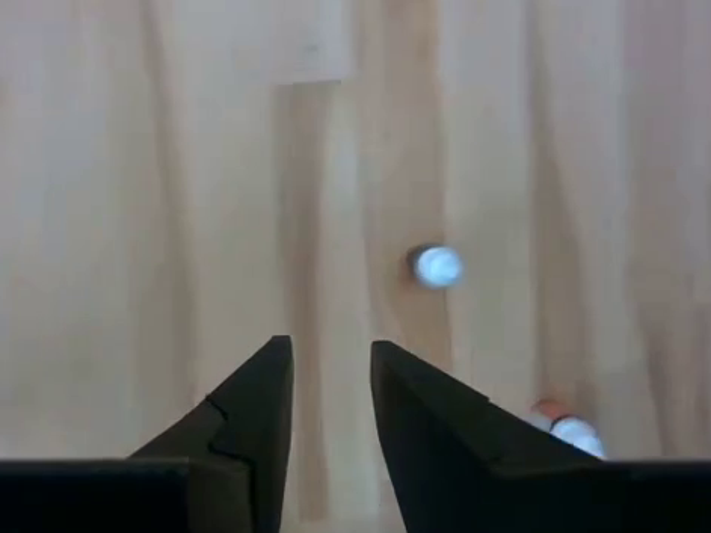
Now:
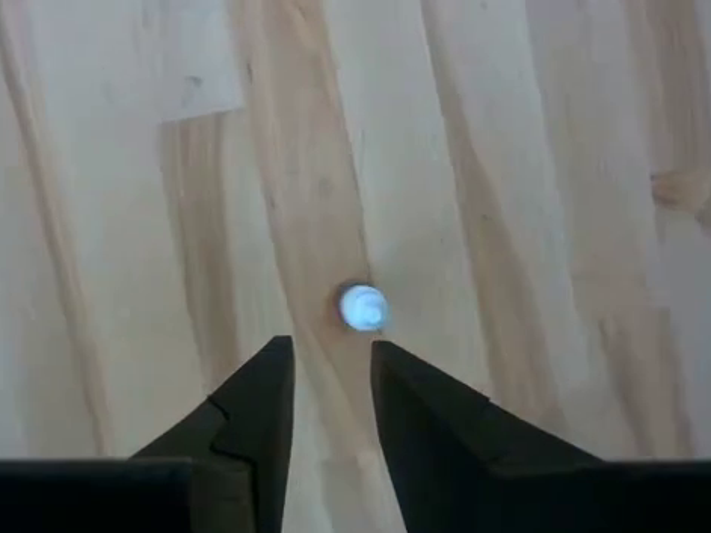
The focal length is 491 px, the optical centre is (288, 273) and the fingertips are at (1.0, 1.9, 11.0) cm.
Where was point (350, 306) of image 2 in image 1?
[426, 265]
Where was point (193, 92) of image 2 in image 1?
[309, 59]
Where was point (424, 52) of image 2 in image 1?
[520, 49]
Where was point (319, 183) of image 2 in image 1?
[408, 156]
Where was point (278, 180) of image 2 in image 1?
[373, 150]
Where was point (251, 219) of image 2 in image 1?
[344, 183]
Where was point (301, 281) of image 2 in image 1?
[381, 241]
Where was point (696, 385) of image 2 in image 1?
out of view
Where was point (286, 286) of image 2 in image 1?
[367, 244]
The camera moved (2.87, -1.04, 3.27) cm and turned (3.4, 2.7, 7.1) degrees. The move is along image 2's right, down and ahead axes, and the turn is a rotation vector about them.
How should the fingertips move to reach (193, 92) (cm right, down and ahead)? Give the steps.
In image 1: (309, 59)
Lens distortion: small
With the camera's turn undone = (309, 59) rotated by (-3.4, -2.7, -7.1) degrees = (261, 93)
Disparity in x = 261 − 193 = 68 px
Pixels from centre = 261 − 288 = -27 px
Depth = (focal length × move right − pixels from centre × move ahead) / disparity = (491 × 2.87 − (-27) × 3.27) / 68 = (1409.17 − (-88.29)) / 68 = 1497.46 / 68 = 22.0 cm
Right of the camera = (x − centre x) × depth / focal length = (193 − 288) × 22.0 / 491 = -4.3 cm
Down from the camera = (y − centre y) × depth / focal length = (92 − 273) × 22.0 / 491 = -8.1 cm
From the fingertips = (right, down, depth) − fingertips = (-4.3, -8.1, 22.0) − (1.0, 1.9, 11.0) = (-5.3, -10.0, 11.0) cm
Is that point where the fingertips would close? no
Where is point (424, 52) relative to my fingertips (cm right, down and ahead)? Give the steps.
In image 1: (520, 49)
Lens distortion: small
With the camera's turn undone = (520, 49) rotated by (-3.4, -2.7, -7.1) degrees = (461, 63)
Disparity in x = 461 − 424 = 37 px
Pixels from centre = 461 − 288 = 173 px
Depth = (focal length × move right − pixels from centre × move ahead) / disparity = (491 × 2.87 − 173 × 3.27) / 37 = (1409.17 − 565.71) / 37 = 843.46 / 37 = 22.8 cm
Right of the camera ≈ 6.4 cm
Down from the camera ≈ -10.4 cm
From the fingertips = (right, down, depth) − fingertips = (6.4, -10.4, 22.8) − (1.0, 1.9, 11.0) = (5.4, -12.3, 11.8) cm
Is that point where the fingertips would close? no
